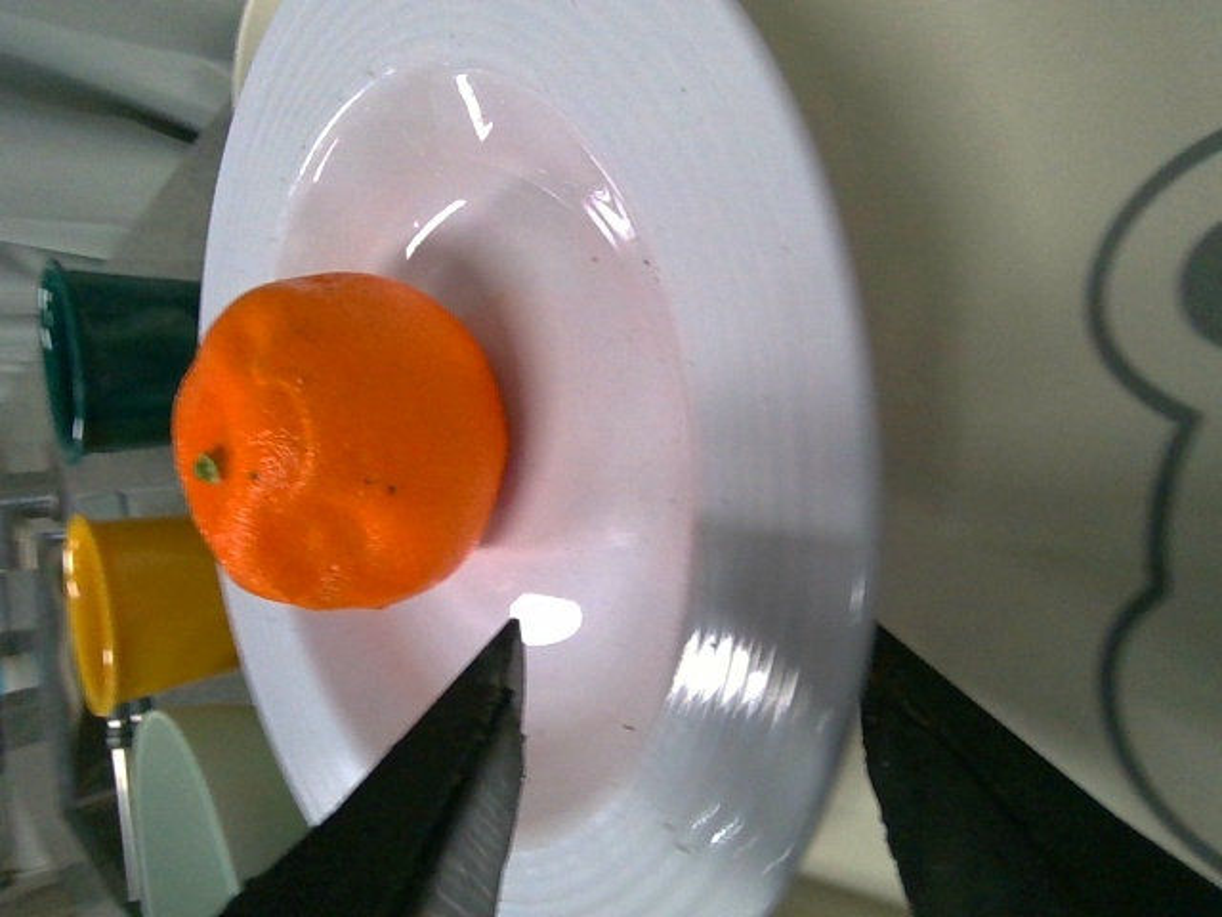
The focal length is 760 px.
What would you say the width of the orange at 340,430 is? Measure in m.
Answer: around 0.070 m
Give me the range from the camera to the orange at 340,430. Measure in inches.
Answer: around 5.6 in
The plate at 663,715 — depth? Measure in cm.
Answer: around 11.7 cm
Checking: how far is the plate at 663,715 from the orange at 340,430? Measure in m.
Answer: around 0.078 m
